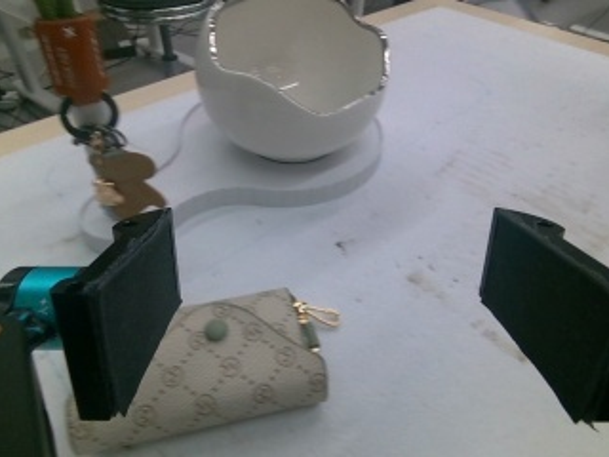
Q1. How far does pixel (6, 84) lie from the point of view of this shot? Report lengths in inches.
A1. 64.2 in.

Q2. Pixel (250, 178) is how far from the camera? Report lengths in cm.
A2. 29.6 cm.

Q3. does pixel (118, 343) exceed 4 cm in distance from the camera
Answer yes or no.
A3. Yes.

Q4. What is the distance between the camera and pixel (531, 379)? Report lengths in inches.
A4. 8.3 in.

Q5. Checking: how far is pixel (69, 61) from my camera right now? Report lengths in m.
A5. 0.180 m.

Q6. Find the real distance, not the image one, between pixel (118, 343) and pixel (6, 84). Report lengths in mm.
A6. 2042 mm.

